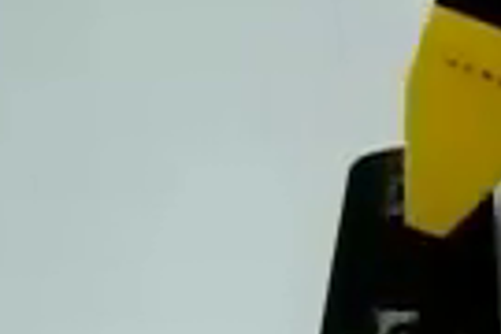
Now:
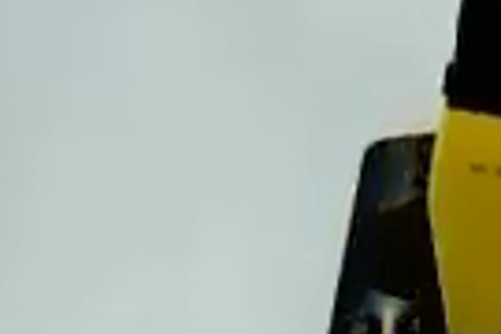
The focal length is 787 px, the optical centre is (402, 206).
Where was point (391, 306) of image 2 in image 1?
moved
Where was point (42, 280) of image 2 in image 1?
[85, 277]
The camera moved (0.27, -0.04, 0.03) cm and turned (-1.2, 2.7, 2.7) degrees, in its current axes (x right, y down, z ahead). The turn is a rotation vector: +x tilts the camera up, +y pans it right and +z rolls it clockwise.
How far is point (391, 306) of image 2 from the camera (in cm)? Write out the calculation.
Same point in image 1: it moved, so can't triangulate
Depth by eye ≈ 15.4 cm
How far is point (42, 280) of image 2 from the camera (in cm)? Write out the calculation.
Same point in image 1: (85, 277)
Lens distortion: too large to triangulate
Depth by eye ≈ 18.6 cm
